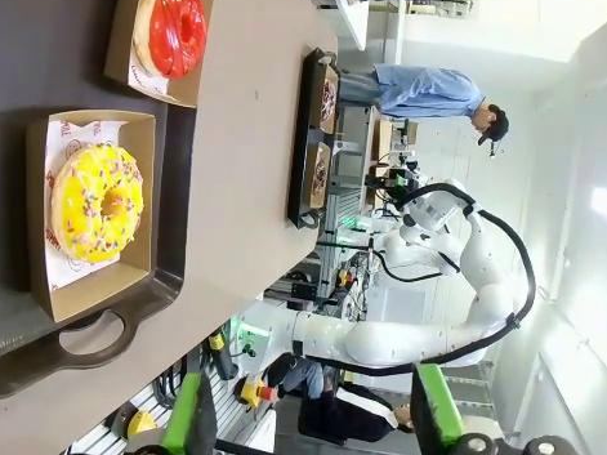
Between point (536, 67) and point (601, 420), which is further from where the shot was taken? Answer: point (536, 67)
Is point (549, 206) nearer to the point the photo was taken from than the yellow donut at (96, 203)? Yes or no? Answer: No
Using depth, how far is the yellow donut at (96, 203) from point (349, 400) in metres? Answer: 3.32
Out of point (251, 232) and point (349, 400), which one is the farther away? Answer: point (349, 400)
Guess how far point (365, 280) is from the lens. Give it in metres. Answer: 3.28
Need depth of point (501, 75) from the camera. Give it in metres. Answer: 4.37
